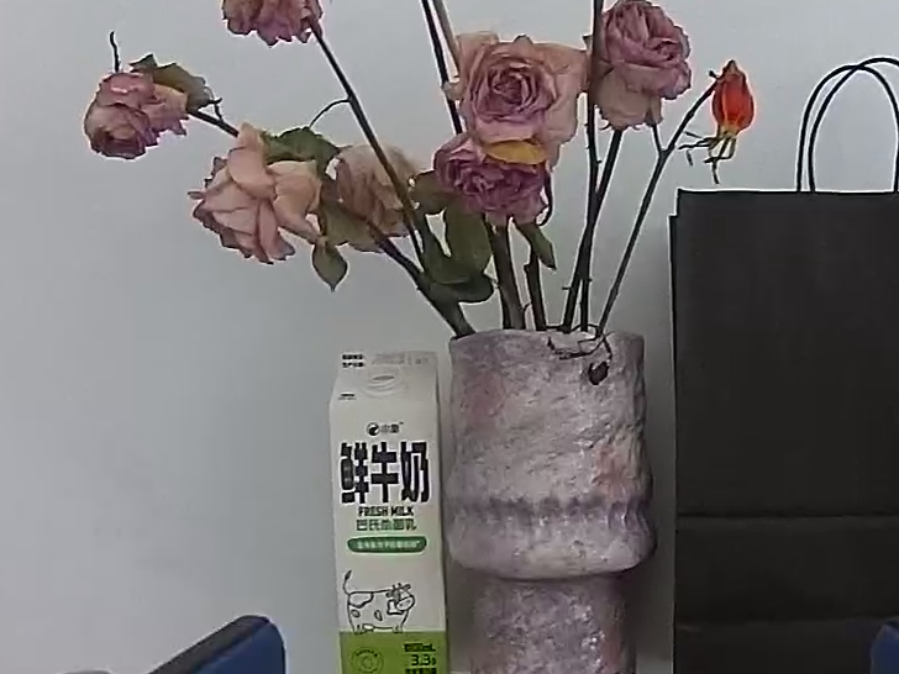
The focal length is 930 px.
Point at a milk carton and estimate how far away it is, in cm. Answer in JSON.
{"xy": [385, 458], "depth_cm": 59.3}
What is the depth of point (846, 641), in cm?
53.0
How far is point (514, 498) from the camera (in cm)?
55.0
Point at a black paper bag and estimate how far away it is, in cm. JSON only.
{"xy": [879, 358], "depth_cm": 53.8}
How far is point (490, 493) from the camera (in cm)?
55.6
